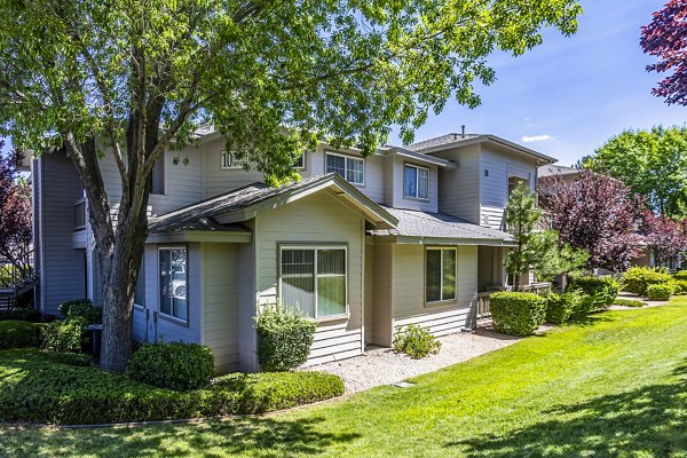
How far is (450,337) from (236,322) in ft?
23.5

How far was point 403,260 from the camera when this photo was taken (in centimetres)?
1234

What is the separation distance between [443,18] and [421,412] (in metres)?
6.92

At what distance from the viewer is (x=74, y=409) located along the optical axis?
6168 millimetres

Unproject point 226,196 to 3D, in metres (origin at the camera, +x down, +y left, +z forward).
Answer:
(-0.99, 3.54, 12.26)

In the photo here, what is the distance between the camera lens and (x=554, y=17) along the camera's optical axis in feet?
22.3

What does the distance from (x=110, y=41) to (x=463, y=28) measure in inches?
238

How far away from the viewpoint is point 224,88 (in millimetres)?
7086

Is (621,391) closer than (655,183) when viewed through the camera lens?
Yes

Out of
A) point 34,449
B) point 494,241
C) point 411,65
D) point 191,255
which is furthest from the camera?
point 494,241

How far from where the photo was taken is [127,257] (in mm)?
8273

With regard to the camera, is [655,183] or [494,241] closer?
[494,241]

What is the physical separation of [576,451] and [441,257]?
29.8 feet

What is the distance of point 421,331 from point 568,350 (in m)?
3.91

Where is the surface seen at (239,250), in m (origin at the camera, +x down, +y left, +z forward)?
(0.50, 2.43, 9.53)

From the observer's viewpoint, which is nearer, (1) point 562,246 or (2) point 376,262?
(2) point 376,262

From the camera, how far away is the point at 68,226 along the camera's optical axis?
16016 millimetres

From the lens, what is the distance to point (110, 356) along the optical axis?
330 inches

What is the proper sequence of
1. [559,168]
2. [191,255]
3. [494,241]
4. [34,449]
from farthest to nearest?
[559,168], [494,241], [191,255], [34,449]

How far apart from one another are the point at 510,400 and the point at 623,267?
42.0 feet

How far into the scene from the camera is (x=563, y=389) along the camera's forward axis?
24.1 feet

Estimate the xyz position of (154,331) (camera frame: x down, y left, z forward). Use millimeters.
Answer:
(2873, 5313, 11383)

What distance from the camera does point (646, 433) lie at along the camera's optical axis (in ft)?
15.7
